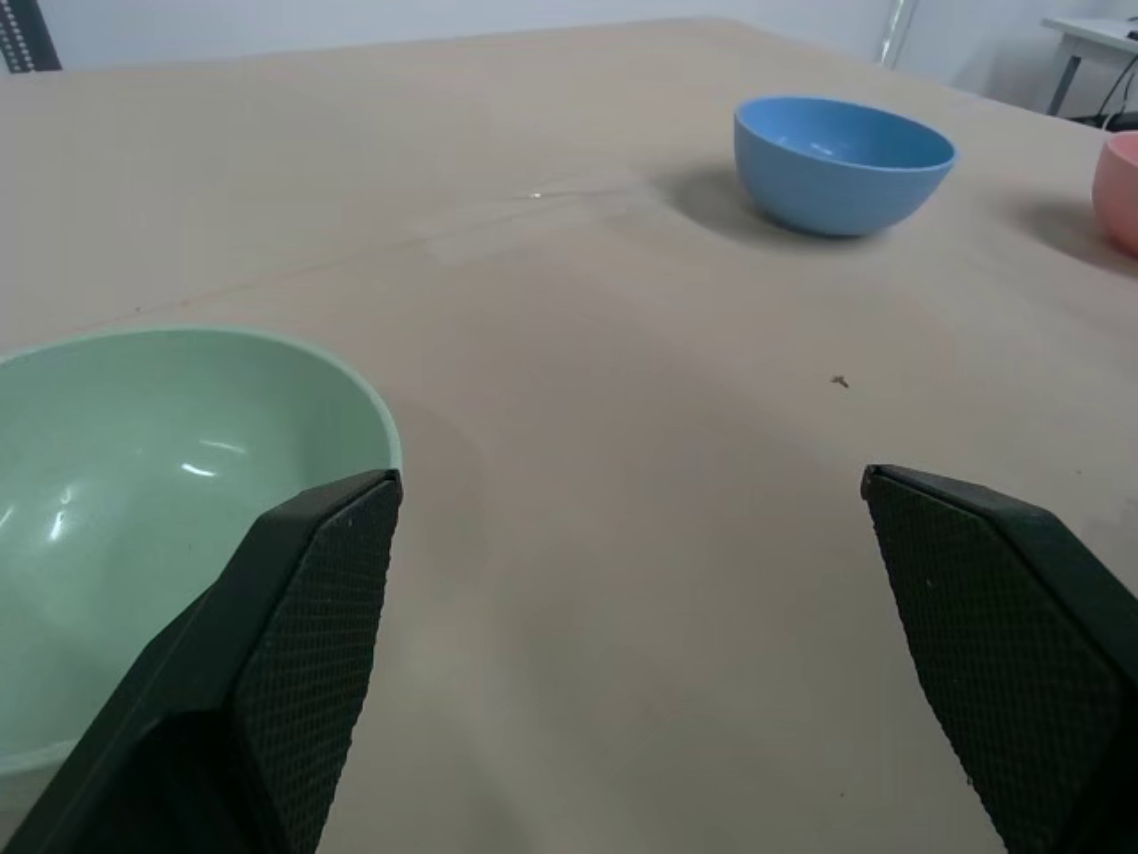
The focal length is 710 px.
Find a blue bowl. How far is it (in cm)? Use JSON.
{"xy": [792, 173], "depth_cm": 38.5}
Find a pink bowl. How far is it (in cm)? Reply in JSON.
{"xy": [1115, 177], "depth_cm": 42.1}
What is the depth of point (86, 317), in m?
0.296
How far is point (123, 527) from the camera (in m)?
0.202
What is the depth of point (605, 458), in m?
0.247
